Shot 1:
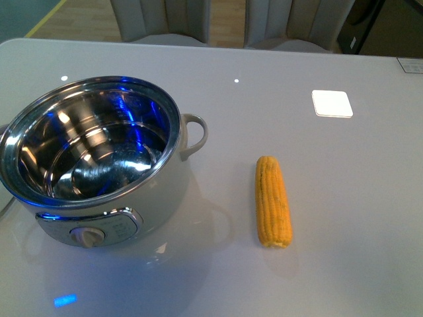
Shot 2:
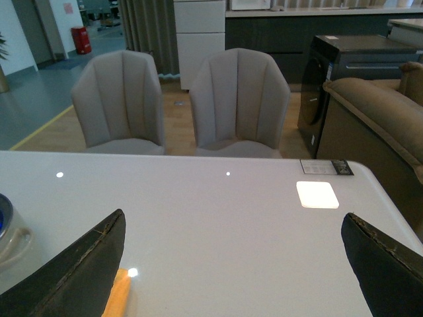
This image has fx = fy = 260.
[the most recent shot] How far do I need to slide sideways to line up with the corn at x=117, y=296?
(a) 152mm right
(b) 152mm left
b

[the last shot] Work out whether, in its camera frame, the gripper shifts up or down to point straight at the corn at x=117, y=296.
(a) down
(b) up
a

